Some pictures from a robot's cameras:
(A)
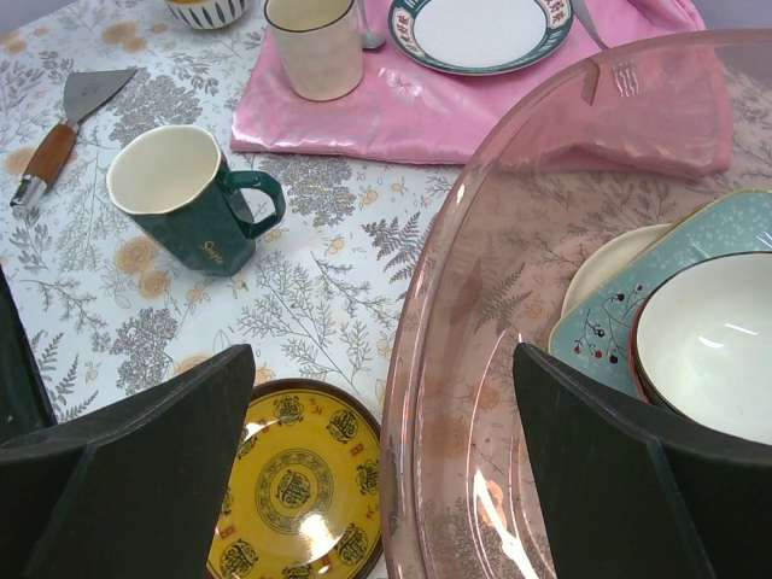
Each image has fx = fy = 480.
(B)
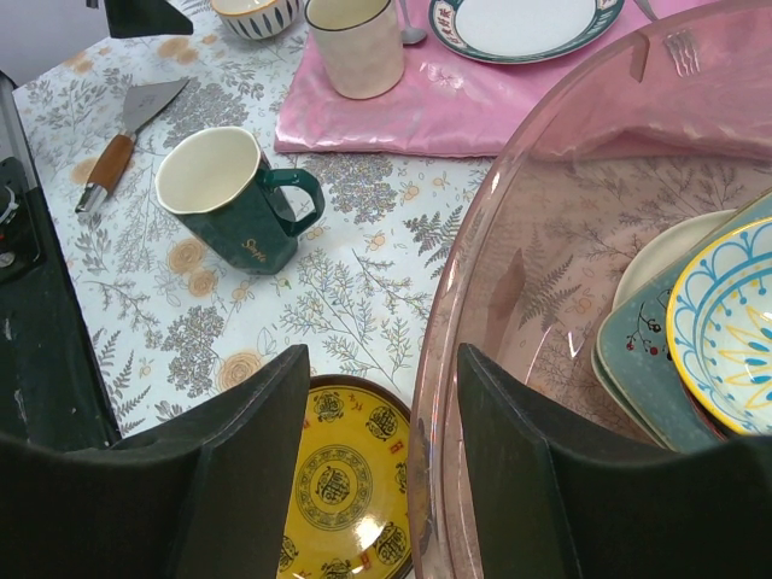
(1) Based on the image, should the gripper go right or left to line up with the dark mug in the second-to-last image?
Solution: Left.
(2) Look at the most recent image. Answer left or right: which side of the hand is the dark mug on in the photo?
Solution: Left.
